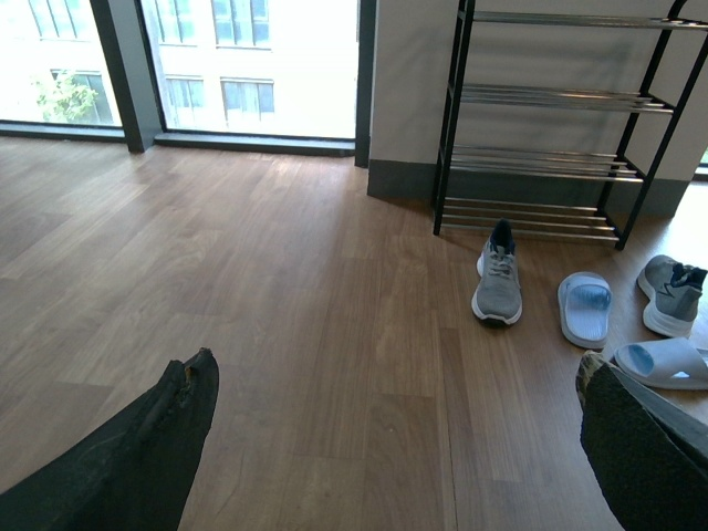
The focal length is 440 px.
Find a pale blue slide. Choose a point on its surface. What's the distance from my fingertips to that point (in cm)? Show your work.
Where the fingertips would meet: pixel (392, 364), depth ~ 10.2 cm
Pale blue slide: pixel (585, 309), depth ~ 86.0 cm
Forward = object depth - fingertip depth = 86.0 - 10.2 = 75.8 cm
Right of the fingertips ~ 44.5 cm
Down from the fingertips ~ 5.2 cm
Total distance = sqrt(forward**2 + right**2 + down**2) = sqrt(75.8**2 + 44.5**2 + 5.2**2) = 88.1 cm
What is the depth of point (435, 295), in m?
0.95
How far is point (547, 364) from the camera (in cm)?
78.5
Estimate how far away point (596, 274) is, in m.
0.92
